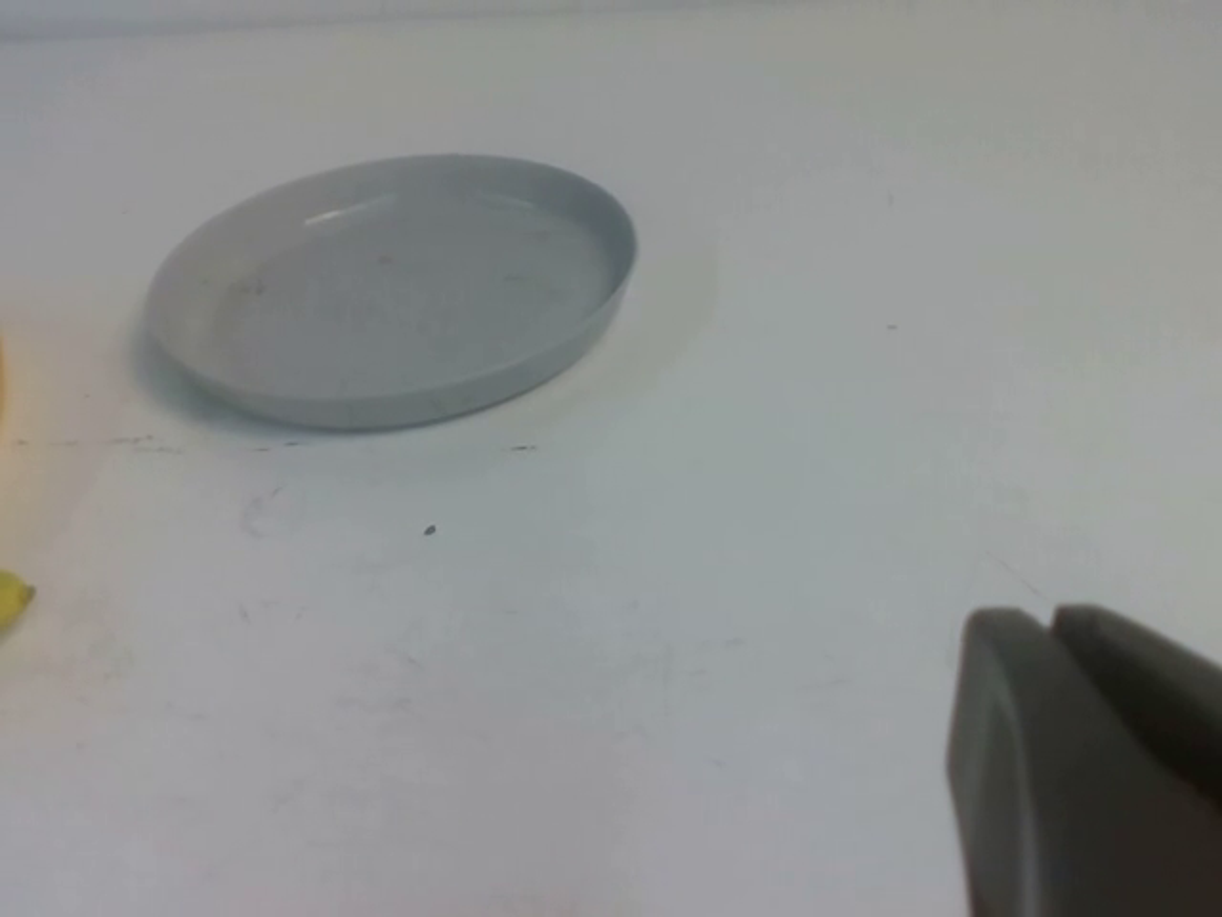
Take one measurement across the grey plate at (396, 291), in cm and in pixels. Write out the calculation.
Physical size ~ 17.7 cm
Opposite edges: (152, 327), (632, 259)
Size in pixels = sqrt((632 - 152)**2 + (327 - 259)**2) = 485 px
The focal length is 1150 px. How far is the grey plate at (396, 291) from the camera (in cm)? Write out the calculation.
Depth = focal length * physical size / size in pixels = 1150 * 17.7 / 485 = 42.0 cm
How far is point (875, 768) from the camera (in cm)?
27.0
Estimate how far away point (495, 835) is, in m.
0.262
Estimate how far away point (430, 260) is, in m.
0.469
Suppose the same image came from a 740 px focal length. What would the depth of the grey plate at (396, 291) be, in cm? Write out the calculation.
Depth = focal length * physical size / size in pixels = 740 * 17.7 / 485 = 27.0 cm
